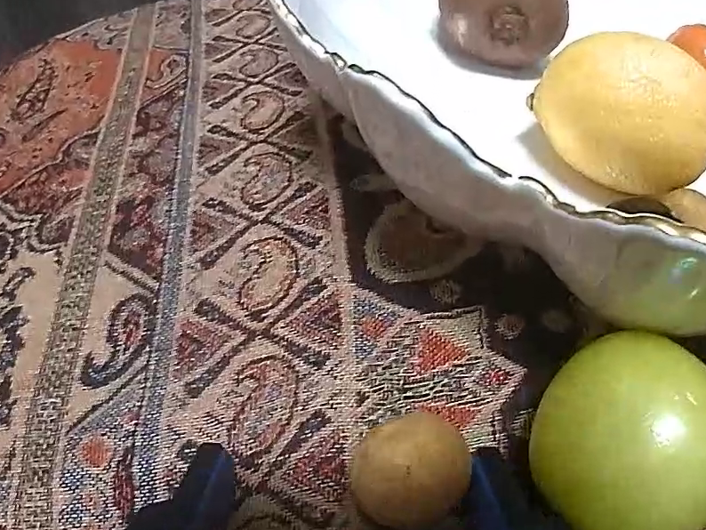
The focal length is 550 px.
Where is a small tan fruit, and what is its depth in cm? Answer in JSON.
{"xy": [411, 469], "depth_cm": 10.4}
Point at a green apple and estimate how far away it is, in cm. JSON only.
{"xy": [637, 445], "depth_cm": 8.7}
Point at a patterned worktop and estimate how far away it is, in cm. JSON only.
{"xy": [18, 267], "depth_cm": 15.8}
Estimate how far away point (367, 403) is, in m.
0.132
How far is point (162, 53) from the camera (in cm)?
23.6
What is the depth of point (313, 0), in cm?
15.4
